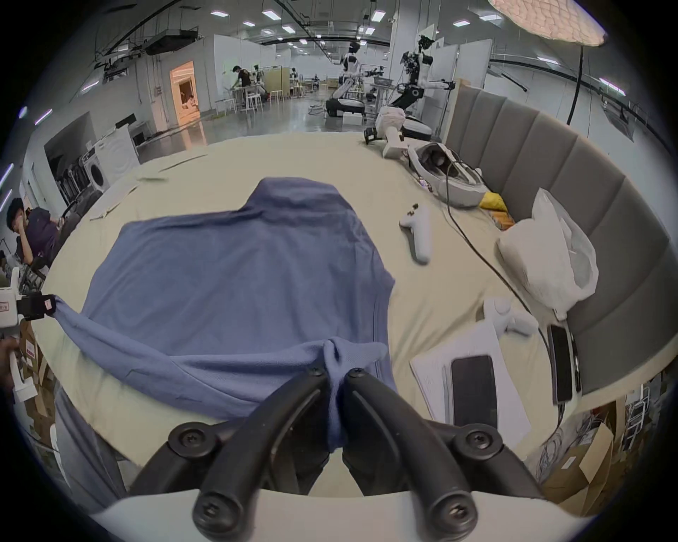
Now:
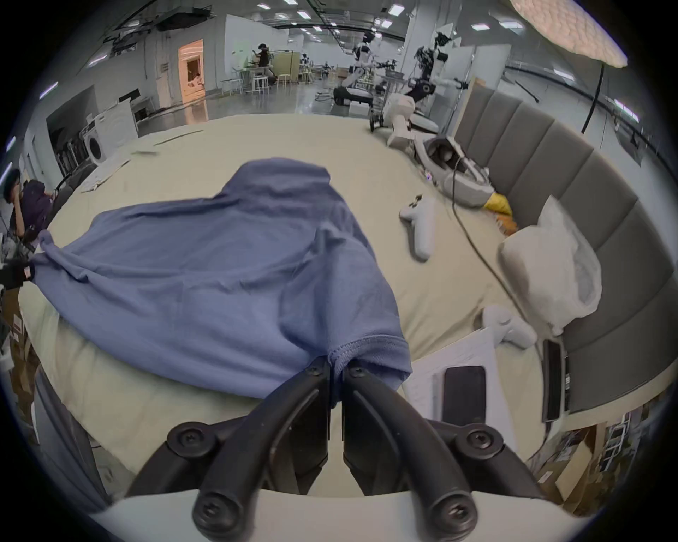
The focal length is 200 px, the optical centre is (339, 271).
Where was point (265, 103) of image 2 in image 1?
[260, 120]
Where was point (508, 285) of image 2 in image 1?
[507, 278]
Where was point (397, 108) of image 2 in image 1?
[389, 120]
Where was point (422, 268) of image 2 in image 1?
[424, 270]
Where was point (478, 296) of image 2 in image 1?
[479, 291]
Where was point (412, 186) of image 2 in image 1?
[409, 194]
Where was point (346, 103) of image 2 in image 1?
[339, 114]
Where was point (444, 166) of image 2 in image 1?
[437, 171]
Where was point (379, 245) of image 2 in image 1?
[383, 253]
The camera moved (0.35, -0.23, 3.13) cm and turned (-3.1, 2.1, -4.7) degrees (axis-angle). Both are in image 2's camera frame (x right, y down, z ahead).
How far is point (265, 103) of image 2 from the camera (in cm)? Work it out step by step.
Same point in image 1: (260, 120)
Lens distortion: too large to triangulate
Estimated depth ≈ 271.4 cm
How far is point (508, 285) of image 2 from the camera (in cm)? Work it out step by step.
Same point in image 1: (507, 278)
Lens distortion: too large to triangulate
Estimated depth ≈ 29.8 cm
